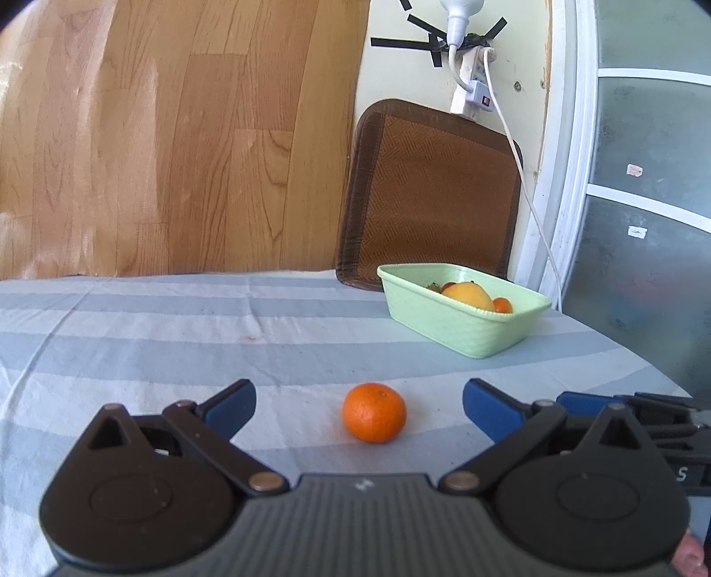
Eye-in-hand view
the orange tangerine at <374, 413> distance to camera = 17.7 centimeters
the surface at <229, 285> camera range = 42.1 centimeters
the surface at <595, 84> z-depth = 45.4 centimeters
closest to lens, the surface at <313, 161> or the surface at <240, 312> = The surface at <240, 312>
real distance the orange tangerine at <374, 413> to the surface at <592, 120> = 71.8 centimeters
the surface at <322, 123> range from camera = 44.6 centimeters
